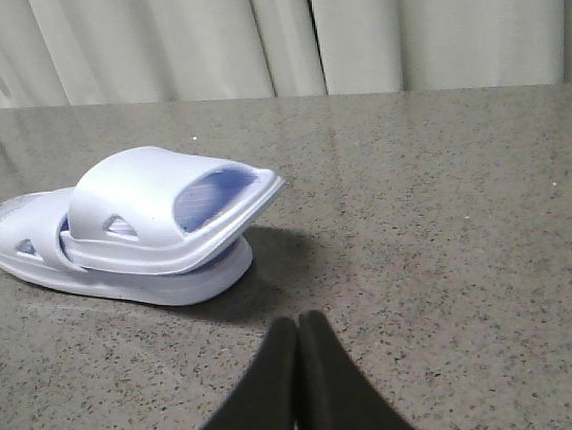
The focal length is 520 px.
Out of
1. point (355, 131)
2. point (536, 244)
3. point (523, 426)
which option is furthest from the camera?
point (355, 131)

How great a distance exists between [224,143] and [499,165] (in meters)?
0.297

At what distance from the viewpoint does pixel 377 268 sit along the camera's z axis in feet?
1.141

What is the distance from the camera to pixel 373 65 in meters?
0.611

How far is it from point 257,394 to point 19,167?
2.180 feet

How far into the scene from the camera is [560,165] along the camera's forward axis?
16.03 inches

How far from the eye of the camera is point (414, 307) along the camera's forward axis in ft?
1.018

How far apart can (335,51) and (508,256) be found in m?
0.373

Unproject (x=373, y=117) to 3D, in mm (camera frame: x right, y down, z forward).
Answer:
(96, -107, 563)

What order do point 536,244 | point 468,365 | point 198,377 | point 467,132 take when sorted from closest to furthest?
point 468,365, point 198,377, point 536,244, point 467,132

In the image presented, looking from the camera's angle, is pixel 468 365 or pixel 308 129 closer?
pixel 468 365

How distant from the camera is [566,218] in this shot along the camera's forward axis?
0.351 m

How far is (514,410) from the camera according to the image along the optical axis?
24.2cm

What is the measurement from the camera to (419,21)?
0.579 m

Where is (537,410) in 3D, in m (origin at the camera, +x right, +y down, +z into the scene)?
(0.117, 0.090, 0.240)

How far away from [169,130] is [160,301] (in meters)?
0.349

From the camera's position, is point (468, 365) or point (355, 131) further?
point (355, 131)

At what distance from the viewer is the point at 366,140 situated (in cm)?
51.9

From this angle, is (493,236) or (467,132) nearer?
(493,236)

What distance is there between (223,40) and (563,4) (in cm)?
39.4

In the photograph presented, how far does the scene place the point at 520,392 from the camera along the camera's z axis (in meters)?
0.249

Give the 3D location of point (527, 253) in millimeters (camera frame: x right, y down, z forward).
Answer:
(155, 25, 330)

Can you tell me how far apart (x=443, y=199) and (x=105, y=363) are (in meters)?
0.268
